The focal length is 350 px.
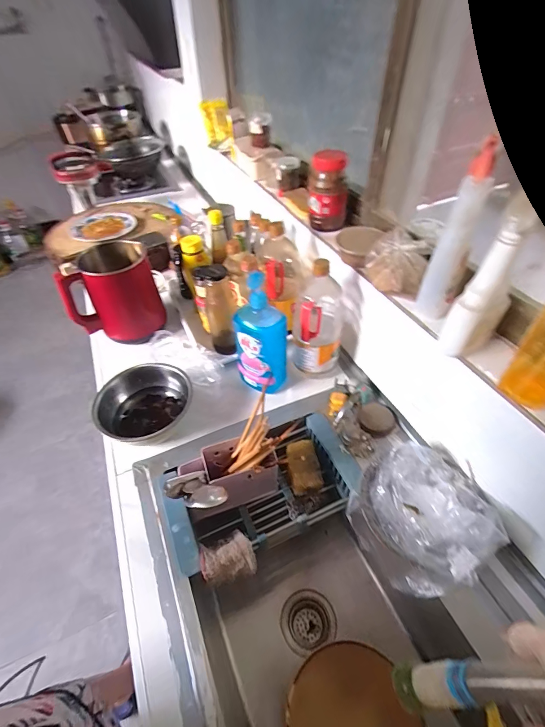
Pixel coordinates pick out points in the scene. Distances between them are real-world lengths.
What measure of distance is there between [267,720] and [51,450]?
5.154 ft

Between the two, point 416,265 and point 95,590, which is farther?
point 95,590

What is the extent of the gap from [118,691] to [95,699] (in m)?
0.447

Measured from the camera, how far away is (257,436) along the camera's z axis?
26.97 inches

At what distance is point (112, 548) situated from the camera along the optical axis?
136.3 centimetres

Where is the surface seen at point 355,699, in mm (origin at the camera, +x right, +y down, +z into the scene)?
(139, 565, 591)

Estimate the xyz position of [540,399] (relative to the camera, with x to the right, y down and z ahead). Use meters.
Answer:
(0.374, 0.050, 0.490)

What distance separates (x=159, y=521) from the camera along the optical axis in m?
0.646

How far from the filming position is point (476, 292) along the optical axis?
0.483 m

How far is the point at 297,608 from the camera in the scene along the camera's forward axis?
2.460 feet

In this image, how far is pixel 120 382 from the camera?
81.5 cm

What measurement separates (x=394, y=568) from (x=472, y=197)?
0.595 meters

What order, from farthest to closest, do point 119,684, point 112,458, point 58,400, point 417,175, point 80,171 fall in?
point 58,400, point 80,171, point 119,684, point 417,175, point 112,458

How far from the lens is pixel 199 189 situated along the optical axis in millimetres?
1828

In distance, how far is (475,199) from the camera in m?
0.484

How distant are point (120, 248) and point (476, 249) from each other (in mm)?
838

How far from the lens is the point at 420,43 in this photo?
1.935ft

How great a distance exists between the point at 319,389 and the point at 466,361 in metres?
0.361

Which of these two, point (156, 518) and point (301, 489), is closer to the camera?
point (156, 518)

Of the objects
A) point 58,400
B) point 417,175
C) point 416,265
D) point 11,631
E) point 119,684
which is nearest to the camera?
point 416,265

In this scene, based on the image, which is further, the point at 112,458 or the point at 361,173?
the point at 361,173

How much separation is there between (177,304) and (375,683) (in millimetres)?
1047

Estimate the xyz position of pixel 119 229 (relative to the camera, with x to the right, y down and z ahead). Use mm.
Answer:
(-561, -489, 1285)
